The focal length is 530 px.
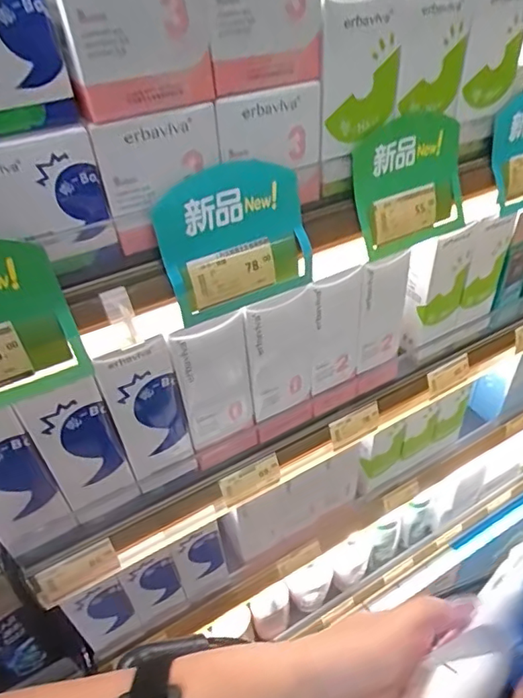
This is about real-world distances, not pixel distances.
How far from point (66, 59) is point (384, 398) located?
423 mm

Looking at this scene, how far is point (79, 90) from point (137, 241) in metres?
0.087

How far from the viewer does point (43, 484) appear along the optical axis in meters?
0.414

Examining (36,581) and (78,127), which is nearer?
(78,127)

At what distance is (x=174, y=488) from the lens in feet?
1.594

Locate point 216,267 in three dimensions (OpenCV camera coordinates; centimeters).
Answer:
(-3.1, -5.5, 38.4)

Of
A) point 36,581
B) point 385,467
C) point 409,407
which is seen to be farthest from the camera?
point 385,467

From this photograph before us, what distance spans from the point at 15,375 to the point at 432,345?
432mm

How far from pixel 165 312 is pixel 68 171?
0.105m

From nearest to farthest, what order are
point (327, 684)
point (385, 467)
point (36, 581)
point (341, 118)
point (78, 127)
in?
point (327, 684)
point (78, 127)
point (341, 118)
point (36, 581)
point (385, 467)

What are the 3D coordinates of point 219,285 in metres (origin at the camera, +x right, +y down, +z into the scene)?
(-0.029, -0.043, 0.388)

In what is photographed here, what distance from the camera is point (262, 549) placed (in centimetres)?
63.2

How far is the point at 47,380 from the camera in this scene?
0.344 m

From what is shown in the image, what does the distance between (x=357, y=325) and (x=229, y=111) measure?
0.765 ft

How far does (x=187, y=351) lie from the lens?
0.424 m

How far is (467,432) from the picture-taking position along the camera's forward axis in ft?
2.528

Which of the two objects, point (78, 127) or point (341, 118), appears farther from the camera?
point (341, 118)

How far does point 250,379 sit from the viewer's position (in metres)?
0.478

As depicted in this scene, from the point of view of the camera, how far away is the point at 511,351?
2.193 feet

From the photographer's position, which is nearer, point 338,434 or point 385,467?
point 338,434

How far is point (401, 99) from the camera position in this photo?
1.356 ft

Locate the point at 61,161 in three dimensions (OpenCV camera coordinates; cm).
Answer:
(-10.9, -10.1, 31.5)

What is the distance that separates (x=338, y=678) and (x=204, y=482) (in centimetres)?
27.5
